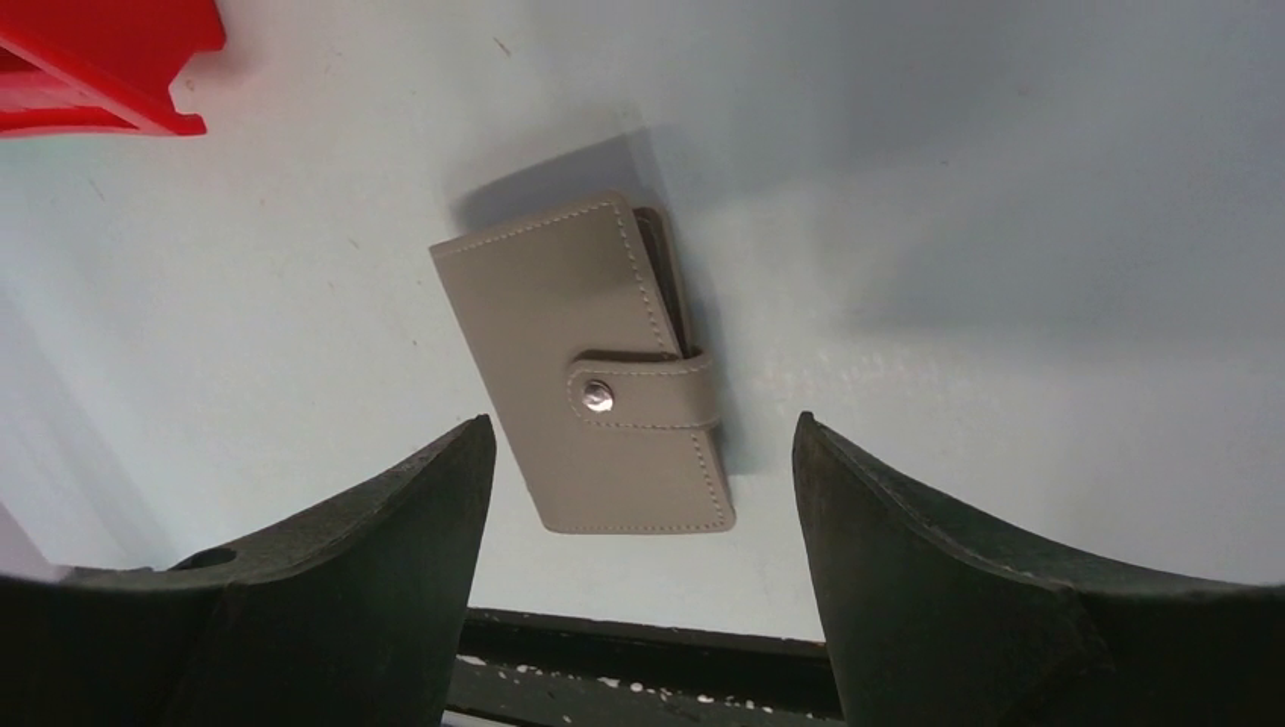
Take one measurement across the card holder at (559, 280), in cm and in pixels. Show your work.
Physical size ~ 10.4 cm
Opposite edges: (541, 213), (647, 534)
Size in the image = sqrt((647 - 541)**2 + (534 - 213)**2) = 338 px
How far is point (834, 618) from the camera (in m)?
0.117
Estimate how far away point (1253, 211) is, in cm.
12.5
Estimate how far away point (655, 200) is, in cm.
17.9
